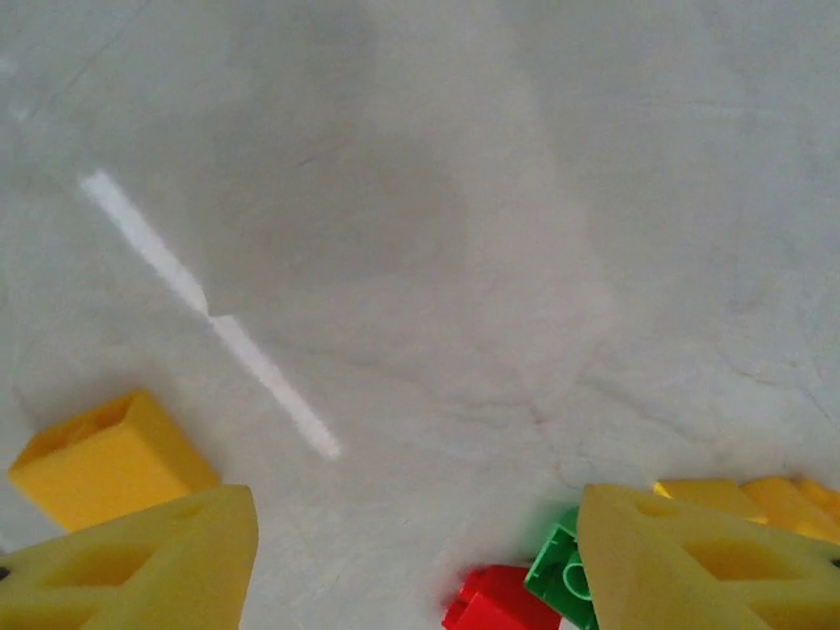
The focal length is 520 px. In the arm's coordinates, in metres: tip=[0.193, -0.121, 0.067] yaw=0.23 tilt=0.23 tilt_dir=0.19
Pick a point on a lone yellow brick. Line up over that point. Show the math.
Lone yellow brick: pixel (106, 460)
Where the gripper would land: (369, 362)
Offset right in the image ≈ -0.065 m
Offset up in the image ≈ -0.009 m
Image right, in the arm's axes = (cos(yaw), sin(yaw)) = (cos(0.23), sin(0.23)) = (0.974, 0.228)
Image up, in the arm's axes = (-sin(yaw), cos(yaw)) = (-0.228, 0.974)
Move = offset right × image right + offset up × image up = -0.065 × (0.974, 0.228) + (-0.009) × (-0.228, 0.974) = (-0.061, -0.024) m
New position = tip + move = (0.193, -0.121) + (-0.061, -0.024) = (0.132, -0.145) m
Length of the move = √((-0.061)² + (-0.024)²) = 0.066 m
Lined up already (within 0.02 m)? 0.066 ≥ 0.02, so no
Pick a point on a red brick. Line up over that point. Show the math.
Red brick: pixel (498, 603)
Where the gripper would land: (369, 362)
Offset right in the image ≈ 0.036 m
Offset up in the image ≈ -0.091 m
Image right, in the arm's axes = (cos(yaw), sin(yaw)) = (cos(0.23), sin(0.23)) = (0.974, 0.228)
Image up, in the arm's axes = (-sin(yaw), cos(yaw)) = (-0.228, 0.974)
Move = offset right × image right + offset up × image up = 0.036 × (0.974, 0.228) + (-0.091) × (-0.228, 0.974) = (0.056, -0.080) m
New position = tip + move = (0.193, -0.121) + (0.056, -0.080) = (0.249, -0.201) m
Length of the move = √(0.056² + (-0.080)²) = 0.098 m
Lined up already (within 0.02 m)? 0.098 ≥ 0.02, so no
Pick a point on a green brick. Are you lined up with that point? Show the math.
Green brick: pixel (563, 571)
Where the gripper would land: (369, 362)
Offset right in the image ≈ 0.060 m
Offset up in the image ≈ -0.084 m
Image right, in the arm's axes = (cos(yaw), sin(yaw)) = (cos(0.23), sin(0.23)) = (0.974, 0.228)
Image up, in the arm's axes = (-sin(yaw), cos(yaw)) = (-0.228, 0.974)
Move = offset right × image right + offset up × image up = 0.060 × (0.974, 0.228) + (-0.084) × (-0.228, 0.974) = (0.078, -0.068) m
New position = tip + move = (0.193, -0.121) + (0.078, -0.068) = (0.271, -0.189) m
Length of the move = √(0.078² + (-0.068)²) = 0.103 m
Lined up (within 0.02 m)? 0.103 ≥ 0.02, so no
